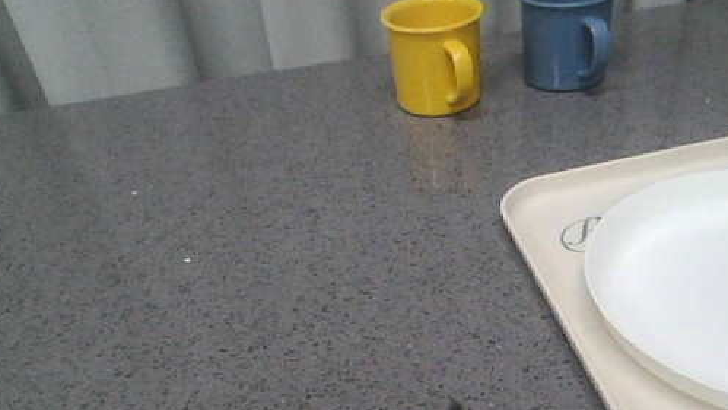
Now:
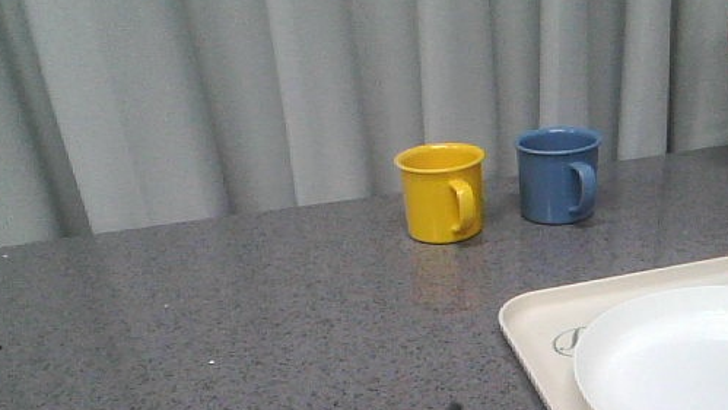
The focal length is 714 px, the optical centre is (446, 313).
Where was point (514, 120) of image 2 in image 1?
out of view
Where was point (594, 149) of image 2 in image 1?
[609, 1]
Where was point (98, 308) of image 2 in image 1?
[60, 196]
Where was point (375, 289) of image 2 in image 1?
[364, 172]
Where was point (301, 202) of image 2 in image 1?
[277, 65]
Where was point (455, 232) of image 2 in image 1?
[451, 103]
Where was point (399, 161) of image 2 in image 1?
[386, 17]
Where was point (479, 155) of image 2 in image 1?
[477, 9]
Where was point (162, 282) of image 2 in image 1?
[129, 164]
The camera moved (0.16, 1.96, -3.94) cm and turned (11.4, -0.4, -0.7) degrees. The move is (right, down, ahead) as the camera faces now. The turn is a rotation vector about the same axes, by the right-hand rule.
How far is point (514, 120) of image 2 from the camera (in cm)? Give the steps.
Same point in image 1: out of view, so can't triangulate
Estimated depth ≈ 74.1 cm
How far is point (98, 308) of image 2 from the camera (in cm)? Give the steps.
Same point in image 1: (60, 196)
Lens distortion: small
Without the rotation = (60, 196) rotated by (-11.4, 0.4, 0.7) degrees = (72, 335)
Disparity in y = 335 − 308 = 27 px
Pixels from centre = 335 − 313 = 22 px
Depth = (focal length × move down − pixels from centre × move ahead) / disparity = (714 × 1.96 − 22 × (-3.94)) / 27 = (1399.44 − (-86.68)) / 27 = 1486.12 / 27 = 55.0 cm
